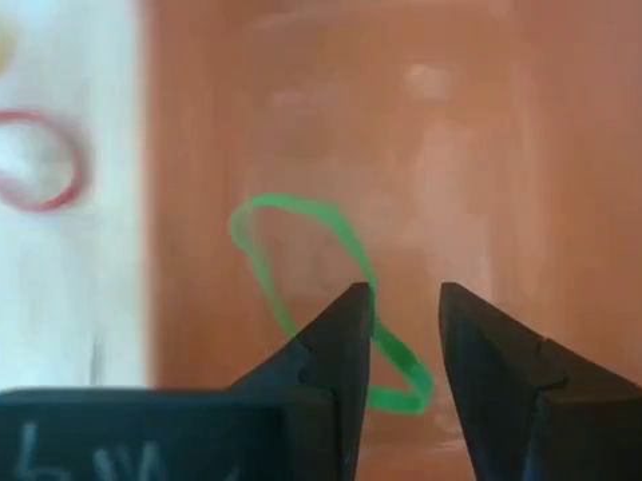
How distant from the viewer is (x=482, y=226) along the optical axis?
0.515 feet

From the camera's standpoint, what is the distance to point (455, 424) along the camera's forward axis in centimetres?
15.1

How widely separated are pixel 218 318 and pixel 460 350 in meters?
0.105

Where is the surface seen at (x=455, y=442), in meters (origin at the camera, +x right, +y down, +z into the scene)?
(0.048, 0.072, 0.150)

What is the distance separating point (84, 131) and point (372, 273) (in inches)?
5.22

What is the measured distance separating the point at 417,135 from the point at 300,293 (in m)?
0.075

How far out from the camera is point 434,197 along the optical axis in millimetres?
161

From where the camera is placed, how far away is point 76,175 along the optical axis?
186 millimetres

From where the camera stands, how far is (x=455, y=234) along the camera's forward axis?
6.22 inches

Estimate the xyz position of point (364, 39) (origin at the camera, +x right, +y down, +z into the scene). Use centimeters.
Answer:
(1.7, -7.8, 16.8)

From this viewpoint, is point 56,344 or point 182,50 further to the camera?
point 56,344

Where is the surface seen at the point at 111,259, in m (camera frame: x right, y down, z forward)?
(-0.083, 0.008, 0.180)

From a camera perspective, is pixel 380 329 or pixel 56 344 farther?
pixel 56 344

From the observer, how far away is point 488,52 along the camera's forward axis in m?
0.163

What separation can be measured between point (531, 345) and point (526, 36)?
13.9 cm

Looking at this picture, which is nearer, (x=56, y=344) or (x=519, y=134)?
(x=519, y=134)

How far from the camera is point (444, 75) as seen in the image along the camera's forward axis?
16.5cm

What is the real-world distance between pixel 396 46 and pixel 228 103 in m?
0.069

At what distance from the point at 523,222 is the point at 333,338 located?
11.0cm

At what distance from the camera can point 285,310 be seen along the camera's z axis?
165 mm

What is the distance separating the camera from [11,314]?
0.602 feet
